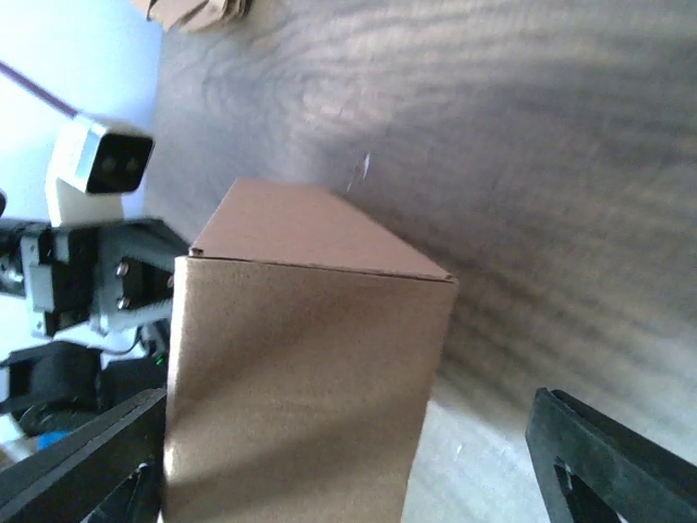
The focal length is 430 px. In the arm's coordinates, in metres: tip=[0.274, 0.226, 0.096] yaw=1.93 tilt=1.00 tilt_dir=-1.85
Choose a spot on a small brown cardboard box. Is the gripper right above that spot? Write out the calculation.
Small brown cardboard box: at (310, 321)
Spot straight below the gripper: (353, 414)
Gap right in the image ≈ 0.007 m, after correcting for the viewing angle (in raw pixels, the point is left of the landing spot)
Gap up in the image ≈ 0.022 m
Image right, in the arm's axes = (cos(yaw), sin(yaw)) = (cos(1.93), sin(1.93)) = (-0.352, 0.936)
Image up, in the arm's axes = (-sin(yaw), cos(yaw)) = (-0.936, -0.352)
Move = gap right * image right + gap up * image up = 0.007 * (-0.352, 0.936) + 0.022 * (-0.936, -0.352) = (-0.023, -0.001) m
Goal = tip + move = (0.274, 0.226) + (-0.023, -0.001) = (0.251, 0.225) m
Length of the move = sqrt((-0.023)^2 + (-0.001)^2) = 0.023 m
Lined up (within 0.02 m)? 0.023 >= 0.02, so no
